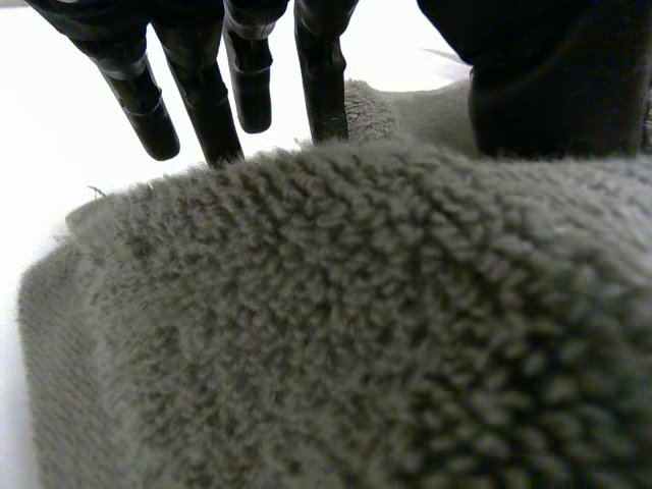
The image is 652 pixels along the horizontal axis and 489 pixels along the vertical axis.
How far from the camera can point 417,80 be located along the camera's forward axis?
1.883 feet

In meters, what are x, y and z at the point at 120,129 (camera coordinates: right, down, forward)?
(-0.179, -0.102, 0.344)

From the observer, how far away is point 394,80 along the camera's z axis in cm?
55.6

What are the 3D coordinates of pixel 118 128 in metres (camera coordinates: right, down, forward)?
(-0.181, -0.103, 0.345)

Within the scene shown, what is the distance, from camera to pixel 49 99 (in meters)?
0.348

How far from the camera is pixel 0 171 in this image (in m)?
0.273

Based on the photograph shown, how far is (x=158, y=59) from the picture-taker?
17.59 inches

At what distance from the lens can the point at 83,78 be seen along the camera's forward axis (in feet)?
1.261

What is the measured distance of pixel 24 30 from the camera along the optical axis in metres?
0.435

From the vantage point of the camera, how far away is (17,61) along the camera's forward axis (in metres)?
0.384

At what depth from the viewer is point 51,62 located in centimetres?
39.5
